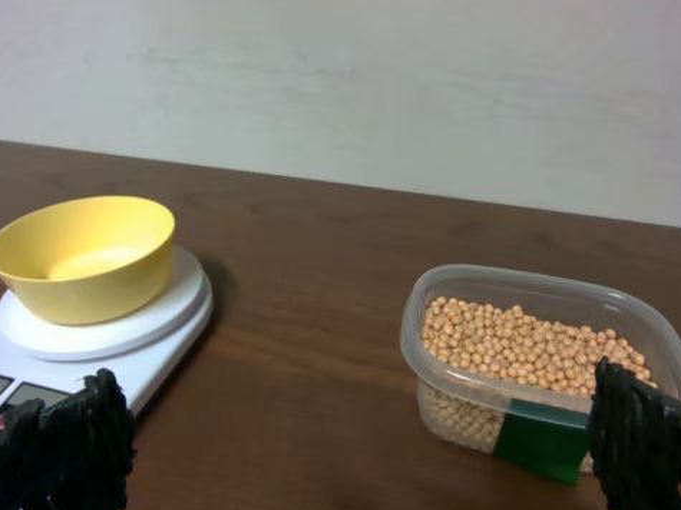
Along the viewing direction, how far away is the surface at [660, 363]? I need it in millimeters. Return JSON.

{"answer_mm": 272}

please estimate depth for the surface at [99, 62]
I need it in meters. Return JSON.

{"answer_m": 0.630}

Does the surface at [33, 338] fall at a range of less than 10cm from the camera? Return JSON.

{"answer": false}

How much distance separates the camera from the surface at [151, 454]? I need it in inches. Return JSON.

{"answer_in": 10.7}

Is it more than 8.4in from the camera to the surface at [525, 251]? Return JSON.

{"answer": true}

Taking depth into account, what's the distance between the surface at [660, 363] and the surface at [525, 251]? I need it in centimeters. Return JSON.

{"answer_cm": 22.1}

